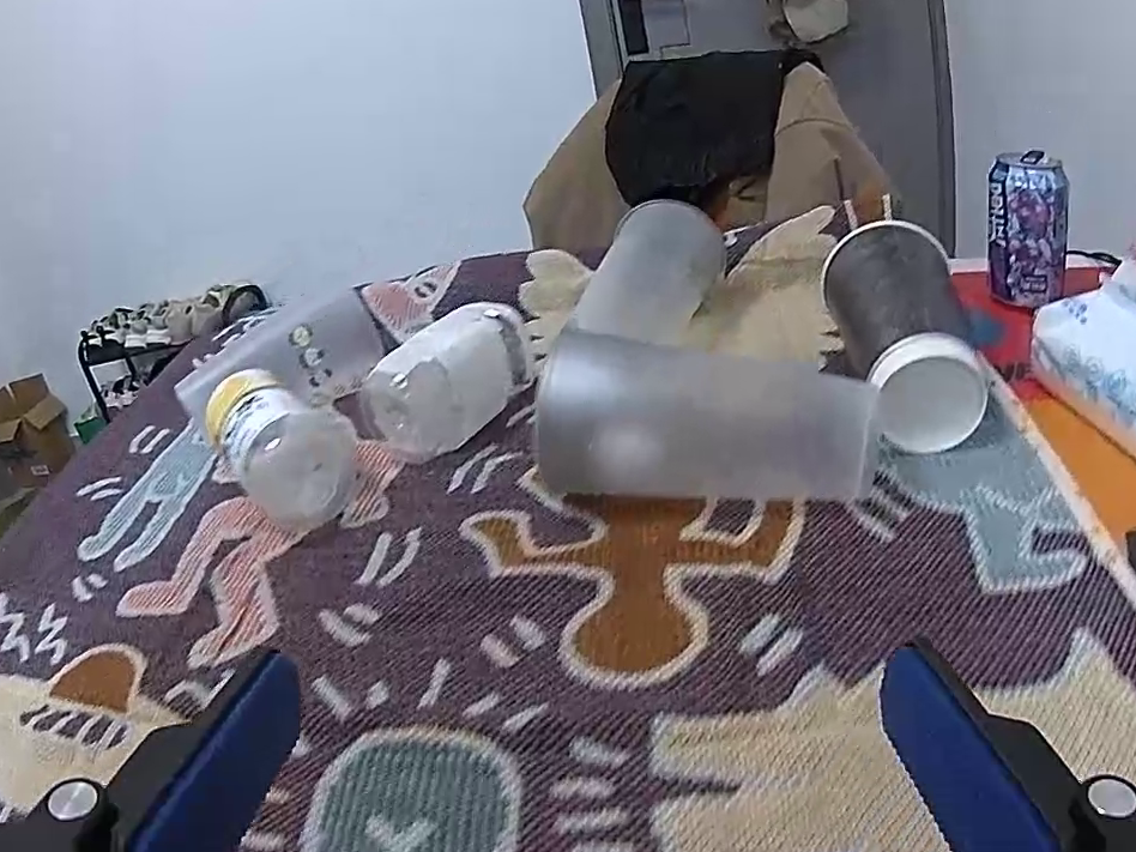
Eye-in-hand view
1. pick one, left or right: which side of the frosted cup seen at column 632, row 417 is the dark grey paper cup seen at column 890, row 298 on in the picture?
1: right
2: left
1: right
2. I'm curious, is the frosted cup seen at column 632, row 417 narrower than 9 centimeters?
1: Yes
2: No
1: Yes
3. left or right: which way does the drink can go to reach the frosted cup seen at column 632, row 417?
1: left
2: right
1: left
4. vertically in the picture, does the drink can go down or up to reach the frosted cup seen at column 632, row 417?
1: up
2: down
2: down
